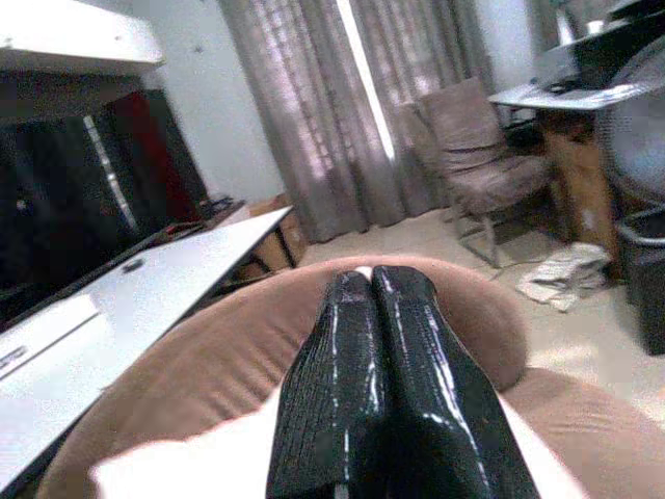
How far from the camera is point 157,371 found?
2.089 ft

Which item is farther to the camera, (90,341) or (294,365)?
(90,341)

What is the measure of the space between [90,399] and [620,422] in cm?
79.9

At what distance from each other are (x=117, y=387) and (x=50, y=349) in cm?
43.3

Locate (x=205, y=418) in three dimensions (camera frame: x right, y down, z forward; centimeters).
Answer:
(-18.5, 24.4, 60.9)

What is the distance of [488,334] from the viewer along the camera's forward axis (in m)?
0.777

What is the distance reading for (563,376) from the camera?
0.793 metres

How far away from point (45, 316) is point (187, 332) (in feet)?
1.676

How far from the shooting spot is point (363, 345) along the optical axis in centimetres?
6.7

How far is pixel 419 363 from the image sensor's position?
65 millimetres

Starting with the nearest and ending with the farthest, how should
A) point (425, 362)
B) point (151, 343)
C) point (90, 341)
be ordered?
1. point (425, 362)
2. point (151, 343)
3. point (90, 341)

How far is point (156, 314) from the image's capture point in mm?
887

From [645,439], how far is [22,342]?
115.3cm

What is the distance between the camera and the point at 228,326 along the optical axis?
72.5 cm

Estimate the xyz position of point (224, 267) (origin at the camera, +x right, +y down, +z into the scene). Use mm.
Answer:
(-265, 47, 1027)

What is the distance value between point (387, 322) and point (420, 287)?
0.046 ft

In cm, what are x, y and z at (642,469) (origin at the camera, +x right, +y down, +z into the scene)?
(41.0, 29.3, 56.5)

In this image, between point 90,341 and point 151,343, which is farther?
point 90,341

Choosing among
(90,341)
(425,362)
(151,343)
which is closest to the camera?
(425,362)

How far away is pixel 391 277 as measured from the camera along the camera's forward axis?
90 mm

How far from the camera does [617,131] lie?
109.9 centimetres

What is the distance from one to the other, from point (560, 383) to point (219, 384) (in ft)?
1.962

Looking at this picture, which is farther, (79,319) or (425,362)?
(79,319)
